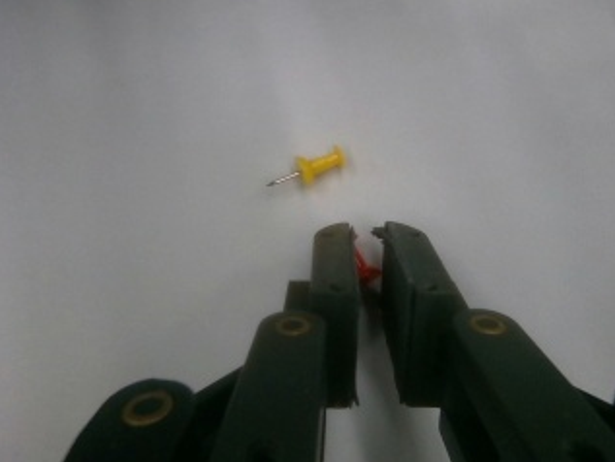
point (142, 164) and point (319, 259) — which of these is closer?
point (319, 259)

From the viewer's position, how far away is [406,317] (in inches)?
2.88

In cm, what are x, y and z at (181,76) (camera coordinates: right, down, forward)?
(-3.9, -4.8, 13.4)

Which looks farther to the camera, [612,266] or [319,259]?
[612,266]

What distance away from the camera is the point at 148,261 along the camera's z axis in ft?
0.389

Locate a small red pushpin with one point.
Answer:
[365, 266]

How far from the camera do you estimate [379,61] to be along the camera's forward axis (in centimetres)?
13.1

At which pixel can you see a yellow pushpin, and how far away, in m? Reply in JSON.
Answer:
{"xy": [321, 167], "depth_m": 0.119}

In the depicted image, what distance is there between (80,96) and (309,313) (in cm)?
11.0

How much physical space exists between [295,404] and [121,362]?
7.7 centimetres

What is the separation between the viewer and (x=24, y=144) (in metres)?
0.132

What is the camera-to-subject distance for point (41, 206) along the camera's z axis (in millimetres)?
125

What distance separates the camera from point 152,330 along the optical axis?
11.3cm

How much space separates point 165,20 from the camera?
140mm

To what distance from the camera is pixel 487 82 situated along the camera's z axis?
0.414 feet

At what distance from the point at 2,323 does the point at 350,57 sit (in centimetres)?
12.5

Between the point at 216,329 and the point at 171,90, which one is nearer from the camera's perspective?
the point at 216,329

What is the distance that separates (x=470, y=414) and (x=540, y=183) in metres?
0.080

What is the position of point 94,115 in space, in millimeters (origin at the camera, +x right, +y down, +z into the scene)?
(-65, -35, 132)
